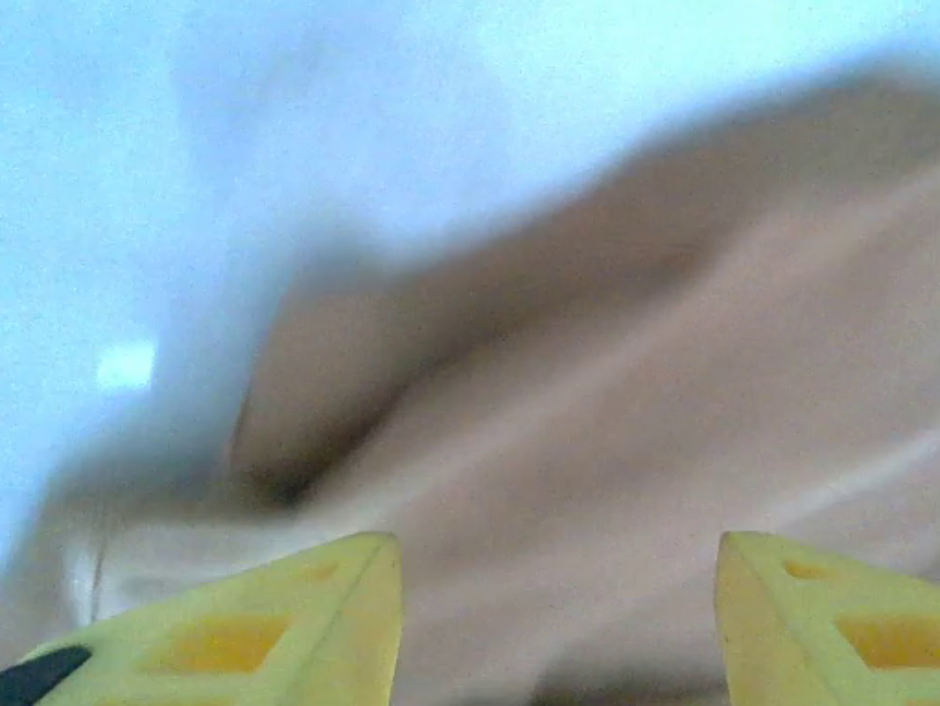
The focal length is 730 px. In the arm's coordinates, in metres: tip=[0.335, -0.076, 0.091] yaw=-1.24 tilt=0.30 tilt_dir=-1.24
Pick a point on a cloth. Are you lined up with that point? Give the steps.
Cloth: at (845, 323)
Where the gripper would land: (452, 317)
Gap right in the image: about 0.103 m
Gap up in the image: about -0.018 m
Image right, in the arm's axes = (cos(yaw), sin(yaw)) = (cos(-1.24), sin(-1.24)) = (0.325, -0.946)
Image up, in the arm's axes = (-sin(yaw), cos(yaw)) = (0.946, 0.325)
Move = gap right * image right + gap up * image up = 0.103 * (0.325, -0.946) + (-0.018) * (0.946, 0.325) = (0.016, -0.103) m
New position = tip + move = (0.335, -0.076) + (0.016, -0.103) = (0.351, -0.179) m
Distance to move = sqrt(0.016^2 + (-0.103)^2) = 0.104 m
Lined up (within 0.02 m)? 0.104 >= 0.02, so no
